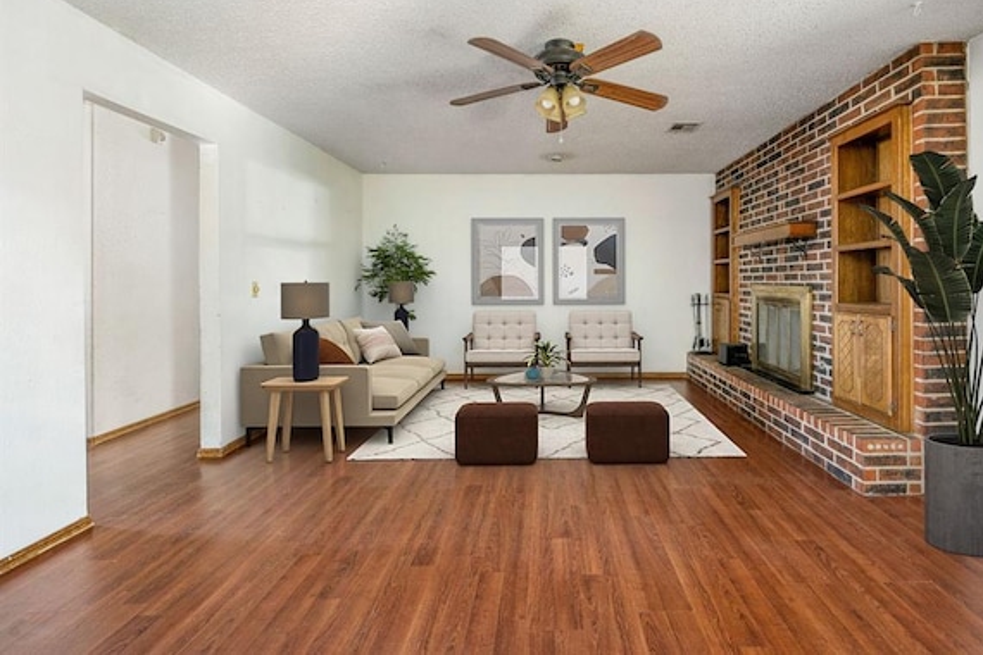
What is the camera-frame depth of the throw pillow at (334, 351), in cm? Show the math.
Edge pixels: (319, 361), (354, 361)
True size parallel to the image plane ≈ 28.9 cm
Apparent size = 354 - 319 = 35 px
Focal length ≈ 610 px
Distance = focal length · true size / apparent size = 610 · 28.9 / 35 = 503.7 cm
